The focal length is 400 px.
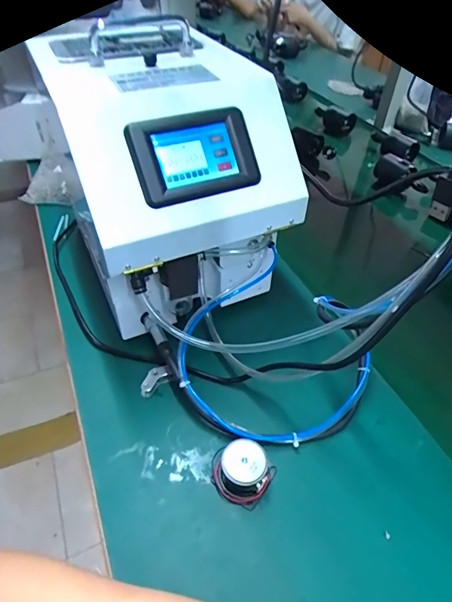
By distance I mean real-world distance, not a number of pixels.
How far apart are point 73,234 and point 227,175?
0.396m

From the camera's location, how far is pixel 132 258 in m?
0.357

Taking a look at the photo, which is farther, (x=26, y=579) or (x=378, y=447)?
(x=378, y=447)

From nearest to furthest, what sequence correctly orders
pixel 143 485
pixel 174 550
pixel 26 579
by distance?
pixel 26 579
pixel 174 550
pixel 143 485

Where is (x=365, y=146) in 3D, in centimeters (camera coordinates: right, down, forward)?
(38.8, -43.0, 110.4)

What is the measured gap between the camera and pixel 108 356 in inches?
19.85

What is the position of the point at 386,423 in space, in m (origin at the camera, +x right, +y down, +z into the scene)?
(0.176, 0.134, 0.437)

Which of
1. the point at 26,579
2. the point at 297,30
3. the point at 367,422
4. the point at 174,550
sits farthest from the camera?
the point at 297,30

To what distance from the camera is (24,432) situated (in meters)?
1.233

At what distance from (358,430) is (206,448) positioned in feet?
0.544

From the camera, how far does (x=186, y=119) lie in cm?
36.6

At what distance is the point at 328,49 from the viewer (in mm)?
1649

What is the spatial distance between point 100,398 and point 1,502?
931 millimetres

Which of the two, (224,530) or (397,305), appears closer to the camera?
(397,305)

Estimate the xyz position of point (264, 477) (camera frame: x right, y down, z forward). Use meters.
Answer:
(0.038, 0.171, 0.386)

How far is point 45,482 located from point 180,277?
1026mm

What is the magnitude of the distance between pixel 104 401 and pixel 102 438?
0.151 feet

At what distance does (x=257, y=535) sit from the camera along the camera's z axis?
1.207 ft

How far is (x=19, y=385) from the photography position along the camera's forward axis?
4.528 ft

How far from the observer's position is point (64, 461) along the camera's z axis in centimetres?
116.4

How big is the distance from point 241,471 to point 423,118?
100.0 centimetres

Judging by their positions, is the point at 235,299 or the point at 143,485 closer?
the point at 143,485

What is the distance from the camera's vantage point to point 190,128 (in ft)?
1.222
